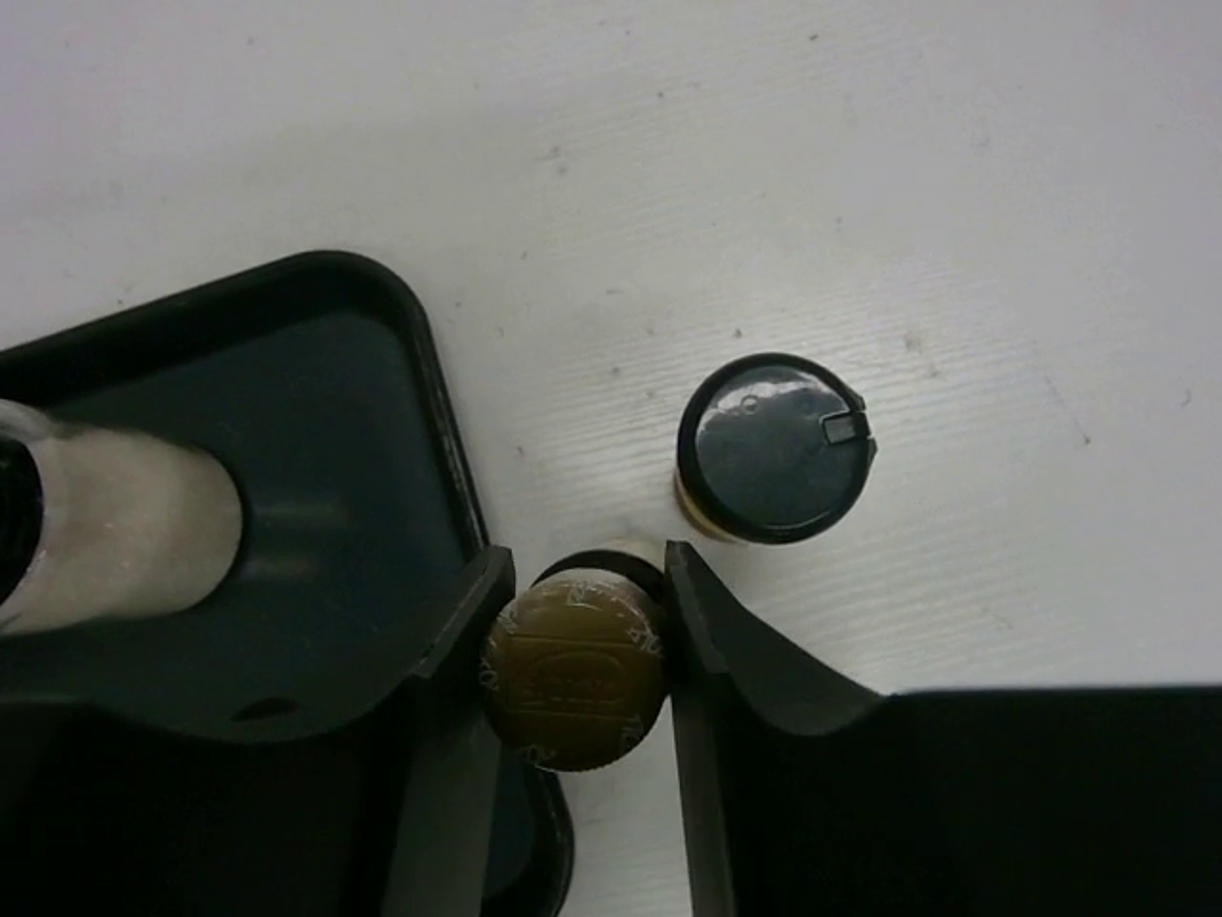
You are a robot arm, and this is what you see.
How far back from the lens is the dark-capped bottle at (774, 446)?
The dark-capped bottle at (774, 446) sits about 15.6 centimeters away.
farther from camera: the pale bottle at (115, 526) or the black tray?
It's the black tray.
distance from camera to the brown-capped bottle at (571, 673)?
It's roughly 10.6 centimeters from the lens.
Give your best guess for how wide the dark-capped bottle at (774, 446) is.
Around 4.0 centimeters across.
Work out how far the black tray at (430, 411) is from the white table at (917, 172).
Roughly 19.2 centimeters in a straight line.
